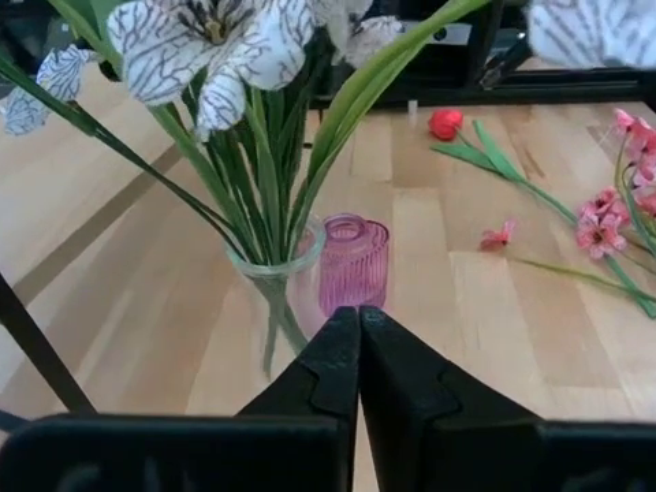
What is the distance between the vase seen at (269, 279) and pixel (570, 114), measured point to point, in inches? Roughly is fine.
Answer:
around 21 in
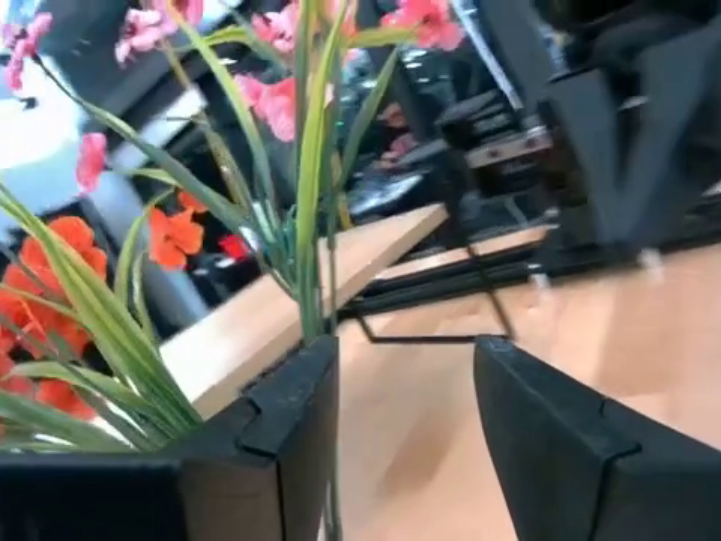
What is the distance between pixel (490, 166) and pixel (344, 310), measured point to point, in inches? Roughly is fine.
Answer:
around 19 in
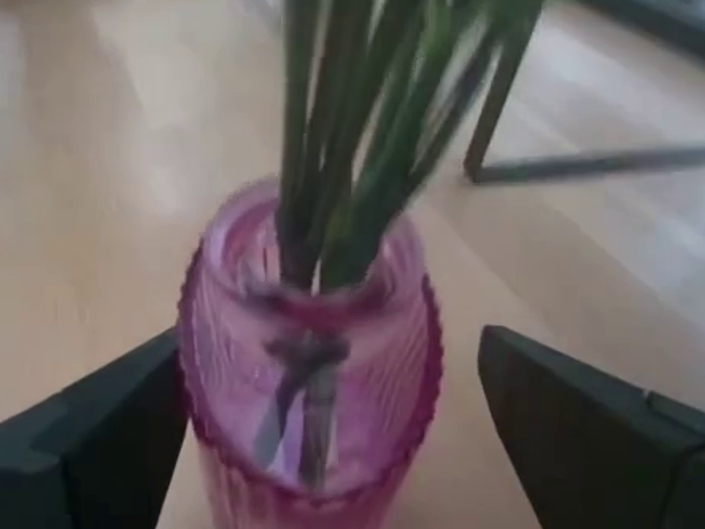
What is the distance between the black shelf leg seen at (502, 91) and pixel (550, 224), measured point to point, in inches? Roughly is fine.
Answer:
around 2 in
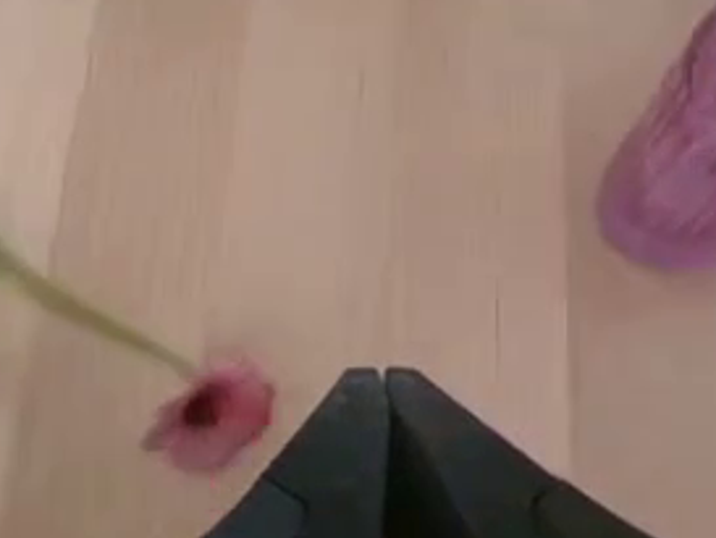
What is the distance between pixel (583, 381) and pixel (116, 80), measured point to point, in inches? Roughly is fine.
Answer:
around 6 in
